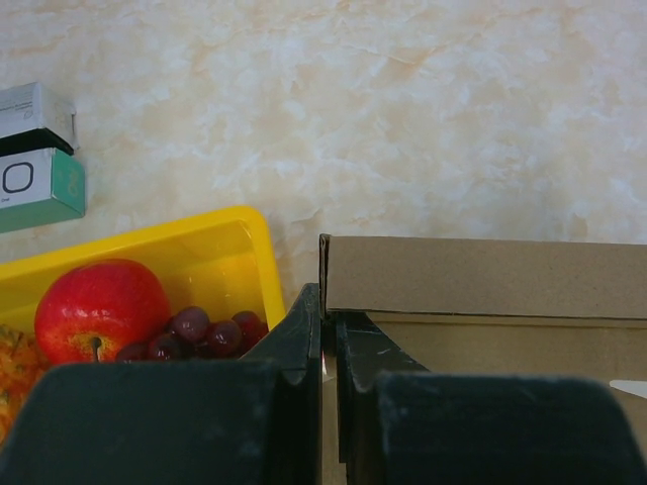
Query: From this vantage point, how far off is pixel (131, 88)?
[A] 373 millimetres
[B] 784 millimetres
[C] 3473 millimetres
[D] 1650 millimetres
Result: A
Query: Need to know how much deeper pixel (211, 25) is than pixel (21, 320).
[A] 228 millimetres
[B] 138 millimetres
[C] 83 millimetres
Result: C
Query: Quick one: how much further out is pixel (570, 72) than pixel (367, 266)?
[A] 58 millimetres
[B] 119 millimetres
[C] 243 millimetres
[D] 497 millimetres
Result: C
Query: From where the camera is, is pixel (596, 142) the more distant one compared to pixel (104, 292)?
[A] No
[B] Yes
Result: B
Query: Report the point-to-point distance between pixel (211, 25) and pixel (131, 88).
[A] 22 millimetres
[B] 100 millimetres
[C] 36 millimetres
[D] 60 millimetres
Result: B
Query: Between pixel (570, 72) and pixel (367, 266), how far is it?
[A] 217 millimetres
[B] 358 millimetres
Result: B
